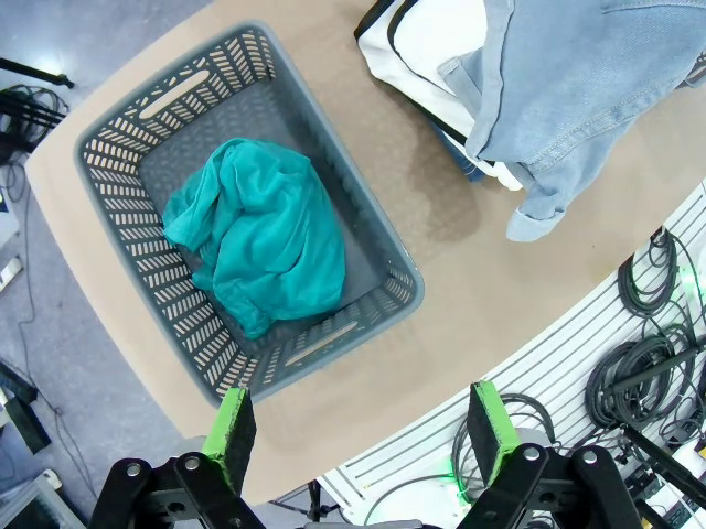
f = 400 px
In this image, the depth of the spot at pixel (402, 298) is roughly 36.3 centimeters.
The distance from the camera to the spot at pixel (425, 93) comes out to 39.7 centimeters.
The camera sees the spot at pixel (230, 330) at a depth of 45.6 centimeters.
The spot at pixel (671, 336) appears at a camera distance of 64.7 centimeters.
